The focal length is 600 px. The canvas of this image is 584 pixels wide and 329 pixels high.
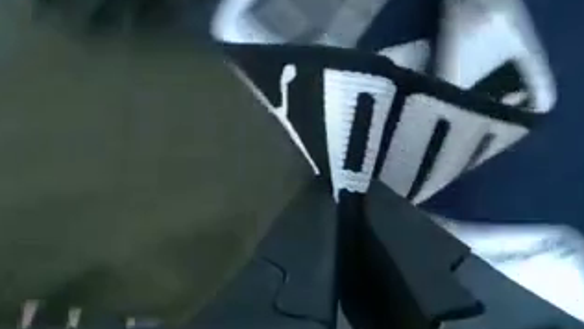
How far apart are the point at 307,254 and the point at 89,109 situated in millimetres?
570

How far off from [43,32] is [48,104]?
75 millimetres

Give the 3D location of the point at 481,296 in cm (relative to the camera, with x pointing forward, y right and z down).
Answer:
(6.5, 2.0, 1.4)

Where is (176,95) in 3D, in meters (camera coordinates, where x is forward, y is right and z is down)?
(0.617, -0.120, -0.073)

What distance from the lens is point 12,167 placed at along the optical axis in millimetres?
590

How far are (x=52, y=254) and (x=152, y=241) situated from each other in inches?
3.78

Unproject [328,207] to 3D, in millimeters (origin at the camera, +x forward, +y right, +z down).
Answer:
(90, 5, 6)

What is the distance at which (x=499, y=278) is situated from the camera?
69 mm

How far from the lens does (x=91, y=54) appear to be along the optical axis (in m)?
0.606

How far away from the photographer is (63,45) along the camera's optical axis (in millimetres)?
602

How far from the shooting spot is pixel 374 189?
0.320 ft

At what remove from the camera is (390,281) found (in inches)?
2.97

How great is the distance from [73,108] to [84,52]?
0.058 meters

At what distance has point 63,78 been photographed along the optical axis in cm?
60.0

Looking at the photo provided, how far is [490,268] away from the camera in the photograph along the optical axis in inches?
2.80

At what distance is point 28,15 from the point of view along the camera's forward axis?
23.57 inches

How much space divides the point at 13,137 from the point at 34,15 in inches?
4.98
